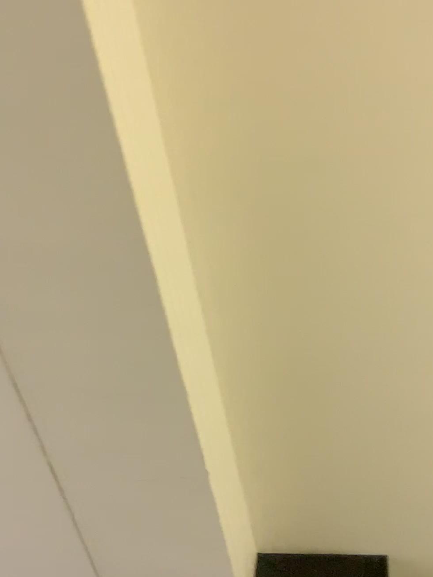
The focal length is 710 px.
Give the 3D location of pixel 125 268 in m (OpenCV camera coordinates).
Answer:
(-0.13, -0.03, 1.01)

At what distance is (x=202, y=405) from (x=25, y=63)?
64 centimetres

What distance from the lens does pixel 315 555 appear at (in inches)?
62.2

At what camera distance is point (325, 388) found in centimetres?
132

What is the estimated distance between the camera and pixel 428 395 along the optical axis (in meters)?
1.30

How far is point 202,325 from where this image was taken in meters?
1.27

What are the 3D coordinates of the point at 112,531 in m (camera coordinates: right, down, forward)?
(-0.20, 0.47, 1.35)

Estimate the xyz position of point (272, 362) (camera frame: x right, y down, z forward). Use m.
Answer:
(0.10, 0.14, 1.30)

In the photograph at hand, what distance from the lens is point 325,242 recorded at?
1.15m

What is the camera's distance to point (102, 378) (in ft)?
3.71

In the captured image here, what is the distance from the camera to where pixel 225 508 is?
1.37m

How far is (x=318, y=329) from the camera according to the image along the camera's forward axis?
1.25 metres

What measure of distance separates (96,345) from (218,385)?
33 cm

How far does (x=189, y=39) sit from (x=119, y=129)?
7.8 inches

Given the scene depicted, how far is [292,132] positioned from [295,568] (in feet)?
3.27

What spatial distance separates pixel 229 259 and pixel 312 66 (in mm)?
342

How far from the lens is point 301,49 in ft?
3.25

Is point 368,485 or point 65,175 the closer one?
point 65,175

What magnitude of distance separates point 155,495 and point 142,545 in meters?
0.16
